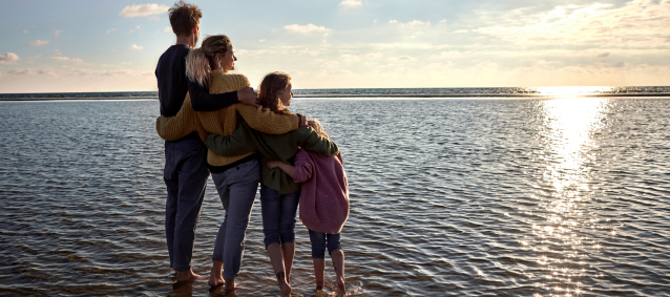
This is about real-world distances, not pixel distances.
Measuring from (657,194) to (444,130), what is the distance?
12938 millimetres

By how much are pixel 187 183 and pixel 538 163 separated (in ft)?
32.4

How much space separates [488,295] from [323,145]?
2019 millimetres

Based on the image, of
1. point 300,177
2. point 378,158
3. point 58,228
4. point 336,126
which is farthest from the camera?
point 336,126

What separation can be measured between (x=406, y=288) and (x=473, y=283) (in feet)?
2.12

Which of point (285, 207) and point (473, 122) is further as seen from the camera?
point (473, 122)

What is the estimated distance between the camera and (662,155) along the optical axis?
40.6 ft

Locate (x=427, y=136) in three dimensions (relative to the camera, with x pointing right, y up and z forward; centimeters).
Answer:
(363, 45, 1820)

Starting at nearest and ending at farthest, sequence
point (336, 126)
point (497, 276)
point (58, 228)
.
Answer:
1. point (497, 276)
2. point (58, 228)
3. point (336, 126)

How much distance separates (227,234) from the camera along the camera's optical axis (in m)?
3.98

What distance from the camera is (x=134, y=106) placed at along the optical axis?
5773 cm

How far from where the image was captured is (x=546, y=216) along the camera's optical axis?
22.1 feet

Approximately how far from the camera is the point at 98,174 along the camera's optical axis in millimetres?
10276

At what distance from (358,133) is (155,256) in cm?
1529

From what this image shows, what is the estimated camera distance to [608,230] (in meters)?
6.06

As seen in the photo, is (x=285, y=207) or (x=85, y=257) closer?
(x=285, y=207)

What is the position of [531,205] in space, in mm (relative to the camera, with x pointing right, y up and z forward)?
(3133, -903, 7434)

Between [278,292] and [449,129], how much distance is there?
18134mm

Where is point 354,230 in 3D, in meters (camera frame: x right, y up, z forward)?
(0.26, -1.09, 6.18)

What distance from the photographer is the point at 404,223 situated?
6493mm

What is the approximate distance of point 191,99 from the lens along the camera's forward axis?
12.1ft

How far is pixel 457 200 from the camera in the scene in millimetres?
7769
